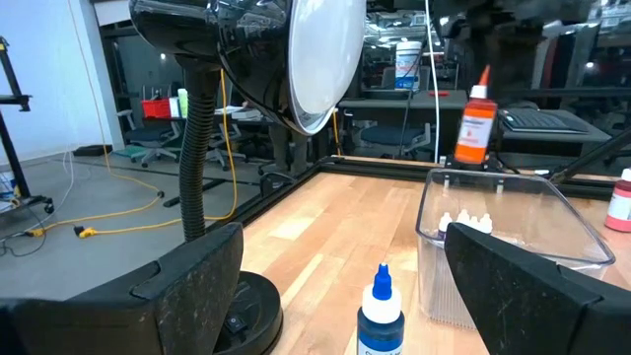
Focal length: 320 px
(1) Seen from the reverse side of a transparent slide of this photo, which side of the orange-topped bottle at (480, 108) is the small bottle at (380, 315) on: right or left?
Solution: Right.
(2) If the small bottle at (380, 315) were nudged slightly leftward in the image, would it get farther sideways from the orange-topped bottle at (480, 108)?
Solution: Yes.
(3) Would `dist(the orange-topped bottle at (480, 108)) < dist(the small bottle at (380, 315))` evaluate to true, with dist measured from the camera?
Solution: No.
